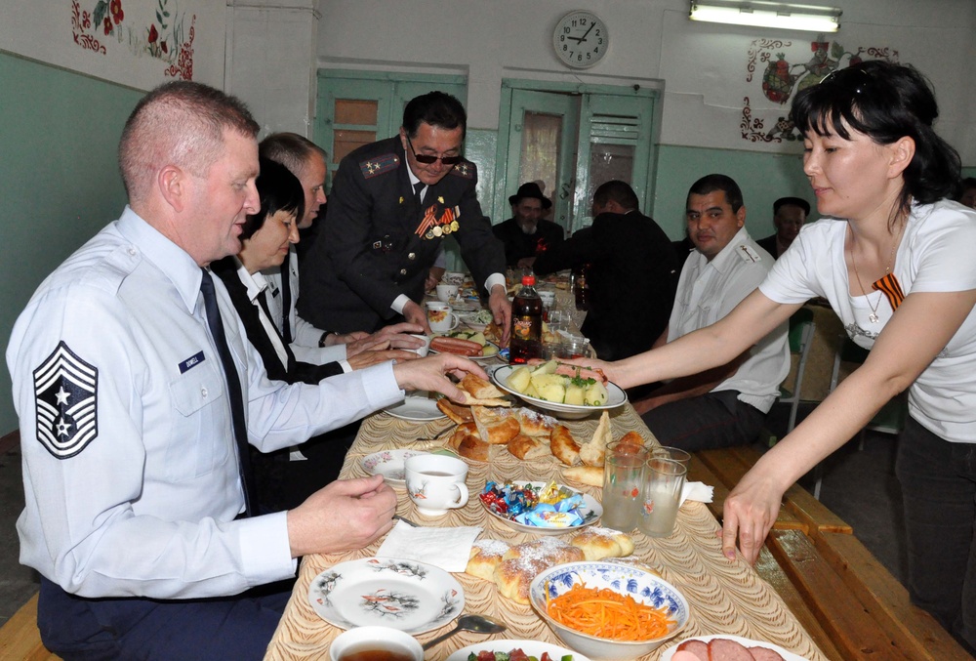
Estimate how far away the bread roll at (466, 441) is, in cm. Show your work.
Endpoints: (447, 443), (488, 443)
True span ~ 9.8 cm
Span in pixels = 488 - 447 = 41 px
Focal length ~ 770 px
Distance = focal length * true span / span in pixels = 770 * 9.8 / 41 = 184.0 cm
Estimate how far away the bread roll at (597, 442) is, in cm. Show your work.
Endpoints: (608, 411), (588, 466)
True span ~ 13.4 cm
Span in pixels = sqrt((608 - 588)**2 + (466 - 411)**2) = 59 px
Distance = focal length * true span / span in pixels = 770 * 13.4 / 59 = 174.9 cm
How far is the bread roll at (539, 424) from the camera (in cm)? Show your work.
Endpoints: (516, 414), (553, 428)
True span ~ 10.1 cm
Span in pixels = sqrt((553 - 516)**2 + (428 - 414)**2) = 40 px
Distance = focal length * true span / span in pixels = 770 * 10.1 / 40 = 194.4 cm
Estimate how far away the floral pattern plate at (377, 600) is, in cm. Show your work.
Endpoints: (309, 589), (464, 601)
True span ~ 23.7 cm
Span in pixels = sqrt((464 - 309)**2 + (601 - 589)**2) = 155 px
Distance = focal length * true span / span in pixels = 770 * 23.7 / 155 = 117.7 cm
